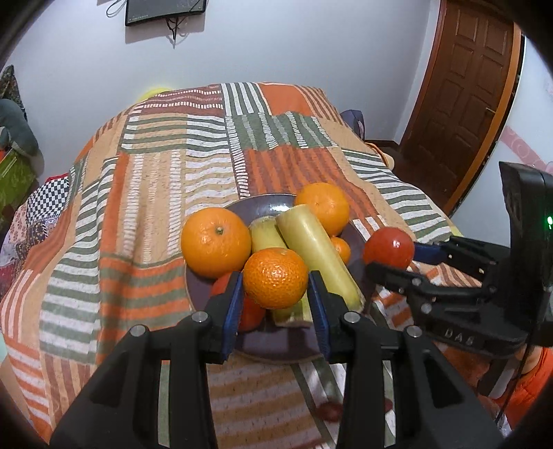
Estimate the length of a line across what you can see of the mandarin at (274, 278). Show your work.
Physical size ≈ 3.5 cm
Edges: (243, 278), (307, 278)
Apparent size = 307 - 243 = 64 px
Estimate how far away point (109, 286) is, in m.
0.150
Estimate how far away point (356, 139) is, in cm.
47.8
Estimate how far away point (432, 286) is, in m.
0.105
